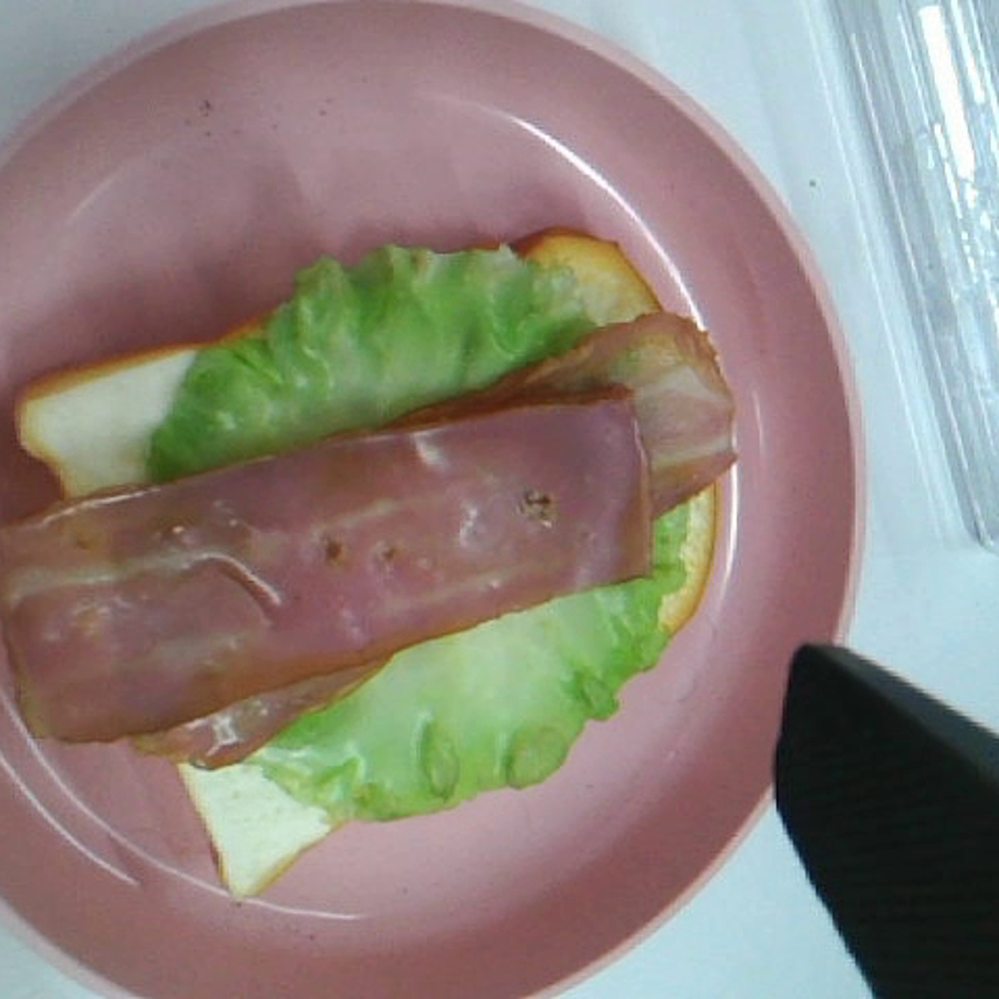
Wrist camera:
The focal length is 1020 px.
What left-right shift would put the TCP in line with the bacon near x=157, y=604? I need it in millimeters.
left: 37

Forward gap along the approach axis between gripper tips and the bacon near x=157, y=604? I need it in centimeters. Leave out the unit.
6.0

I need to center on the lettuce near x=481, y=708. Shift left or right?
right

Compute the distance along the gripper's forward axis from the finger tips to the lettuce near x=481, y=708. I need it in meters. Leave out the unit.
0.077

